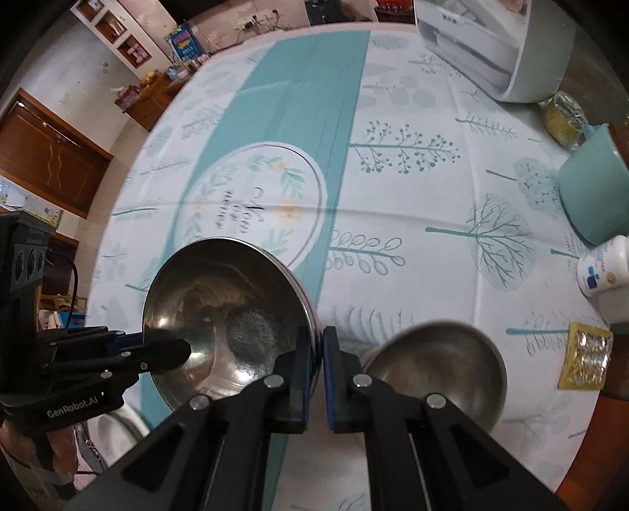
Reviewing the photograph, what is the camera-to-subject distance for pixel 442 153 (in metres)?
0.22

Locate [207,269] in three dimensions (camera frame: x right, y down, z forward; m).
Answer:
(-0.064, -0.001, 0.133)

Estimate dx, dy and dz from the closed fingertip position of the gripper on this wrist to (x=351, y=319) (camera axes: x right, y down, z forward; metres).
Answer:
(0.030, 0.006, 0.074)

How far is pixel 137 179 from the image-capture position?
35.8 centimetres

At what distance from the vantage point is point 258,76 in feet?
1.11

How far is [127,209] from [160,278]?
35.5cm

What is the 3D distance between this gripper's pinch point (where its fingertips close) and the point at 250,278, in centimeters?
4.9

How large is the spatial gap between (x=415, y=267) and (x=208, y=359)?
0.18 m

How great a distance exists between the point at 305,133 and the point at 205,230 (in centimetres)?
17.4

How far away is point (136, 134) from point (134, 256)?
302.3 cm

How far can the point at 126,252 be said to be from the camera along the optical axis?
312mm

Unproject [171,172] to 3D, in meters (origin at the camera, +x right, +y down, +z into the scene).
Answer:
(-0.238, -0.162, 0.322)

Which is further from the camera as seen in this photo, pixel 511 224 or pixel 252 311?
pixel 511 224

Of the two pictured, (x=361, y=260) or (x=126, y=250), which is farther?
(x=126, y=250)

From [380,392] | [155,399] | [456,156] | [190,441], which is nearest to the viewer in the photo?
[190,441]

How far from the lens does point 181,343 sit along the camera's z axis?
0.437ft

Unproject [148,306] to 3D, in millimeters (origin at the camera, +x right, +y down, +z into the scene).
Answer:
(-111, 23, 130)

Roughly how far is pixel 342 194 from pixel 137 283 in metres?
0.31

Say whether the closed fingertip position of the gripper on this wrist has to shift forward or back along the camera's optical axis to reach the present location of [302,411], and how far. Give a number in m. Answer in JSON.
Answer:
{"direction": "back", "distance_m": 0.062}

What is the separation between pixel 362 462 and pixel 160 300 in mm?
217

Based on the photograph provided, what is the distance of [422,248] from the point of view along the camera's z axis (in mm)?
202

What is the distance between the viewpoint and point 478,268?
18.3cm

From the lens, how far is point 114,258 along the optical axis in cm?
32.1

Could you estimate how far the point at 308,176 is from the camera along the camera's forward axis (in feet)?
0.81

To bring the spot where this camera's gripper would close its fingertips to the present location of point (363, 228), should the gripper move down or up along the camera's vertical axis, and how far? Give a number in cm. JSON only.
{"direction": "up", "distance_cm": 7.5}

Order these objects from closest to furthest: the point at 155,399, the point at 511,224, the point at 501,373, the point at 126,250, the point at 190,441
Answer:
the point at 190,441 < the point at 501,373 < the point at 511,224 < the point at 155,399 < the point at 126,250
